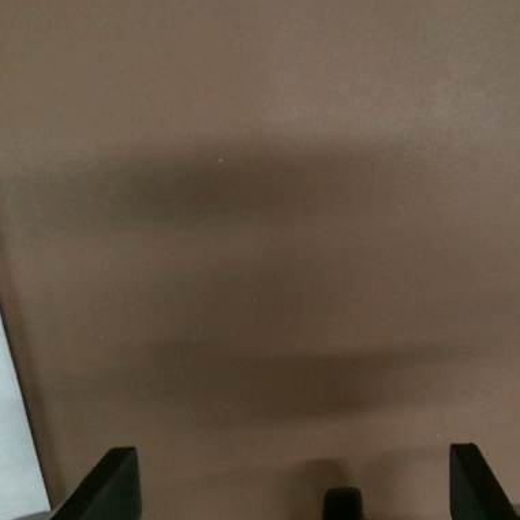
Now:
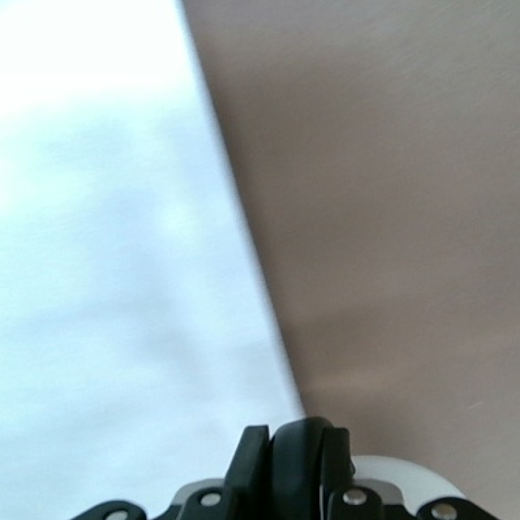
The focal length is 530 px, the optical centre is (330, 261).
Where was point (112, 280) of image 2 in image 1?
out of view
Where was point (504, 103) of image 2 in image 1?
[248, 267]
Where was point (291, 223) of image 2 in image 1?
[68, 349]
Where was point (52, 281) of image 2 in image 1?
out of view
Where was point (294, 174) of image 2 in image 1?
[71, 308]
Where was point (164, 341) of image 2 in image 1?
out of view
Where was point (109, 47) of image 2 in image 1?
out of view
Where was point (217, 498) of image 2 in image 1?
on the gripper
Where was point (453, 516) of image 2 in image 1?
on the gripper
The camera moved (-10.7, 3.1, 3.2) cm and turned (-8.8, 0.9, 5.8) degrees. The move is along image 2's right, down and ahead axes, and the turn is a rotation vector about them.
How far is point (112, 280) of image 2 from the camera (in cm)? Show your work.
Match in image 1: out of view, so can't triangulate
Depth by eye ≈ 21.9 cm
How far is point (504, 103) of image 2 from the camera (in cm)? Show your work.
Match in image 1: (248, 267)
Lens distortion: small
Without the rotation = (248, 267) rotated by (8.8, -0.9, -5.8) degrees = (236, 194)
Parallax in x = 236 - 504 = -268 px
Pixels from centre = 236 - 330 = -94 px
Depth = (focal length * move right - pixels from centre * move ahead) / parallax = (530 * (-10.7) - (-94) * 3.2) / (-268) = (-5671 - (-300.8)) / (-268) = -5370.2 / (-268) = 20.0 cm
